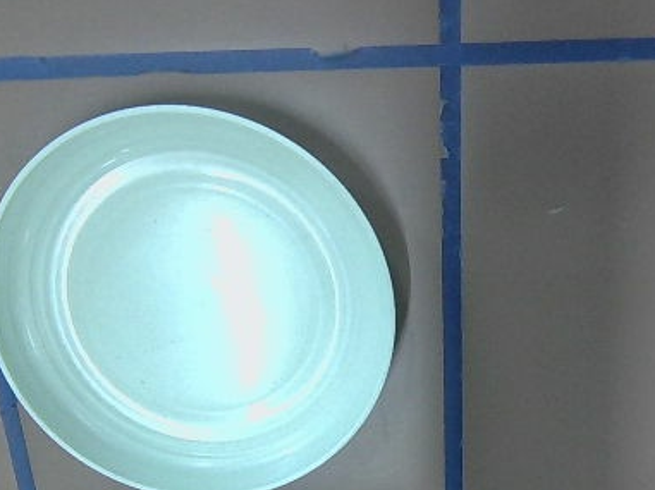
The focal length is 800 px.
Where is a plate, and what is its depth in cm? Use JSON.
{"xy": [188, 287], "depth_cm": 39.9}
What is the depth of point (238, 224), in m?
0.39
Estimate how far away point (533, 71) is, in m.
0.37
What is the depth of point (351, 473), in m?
0.44
